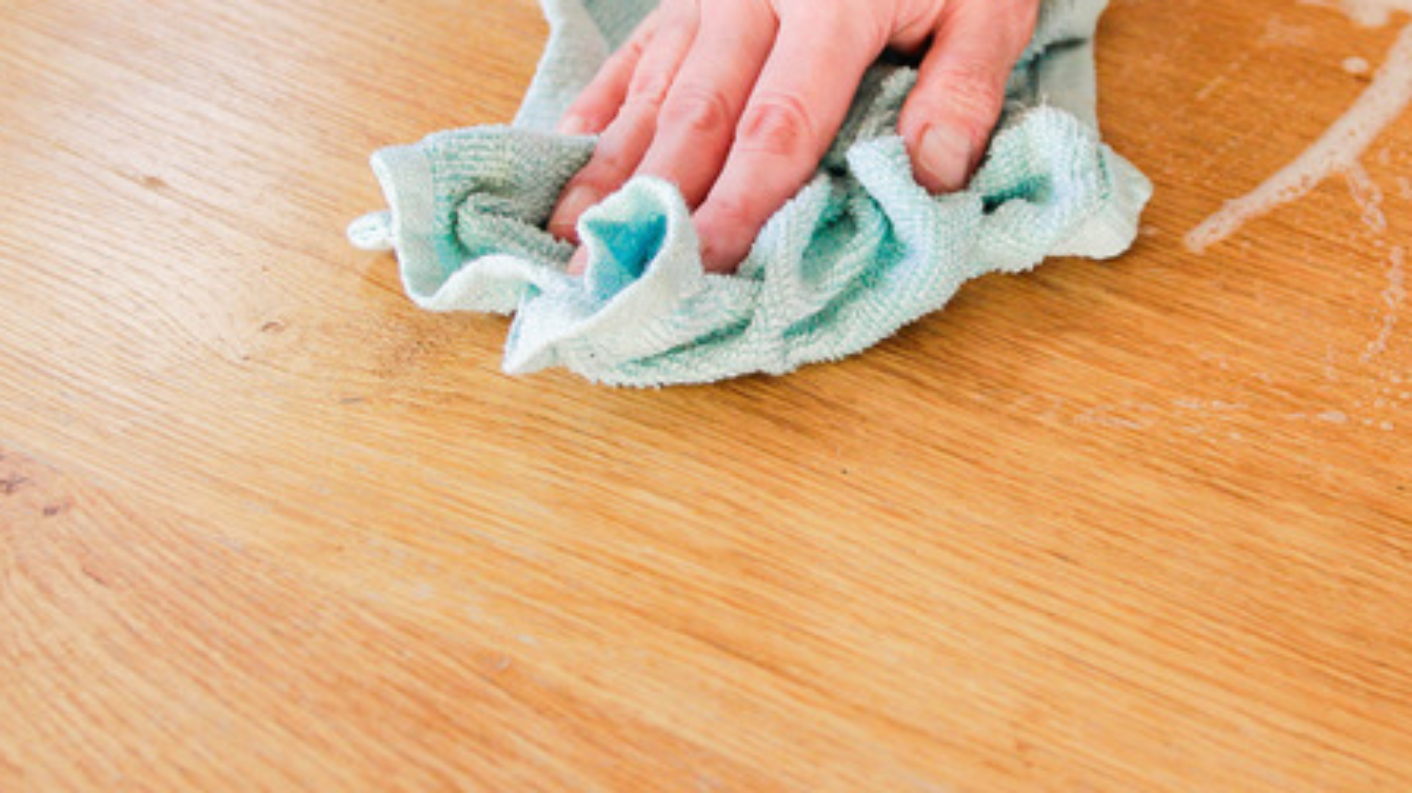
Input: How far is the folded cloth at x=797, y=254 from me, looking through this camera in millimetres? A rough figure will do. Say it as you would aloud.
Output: seven hundred millimetres
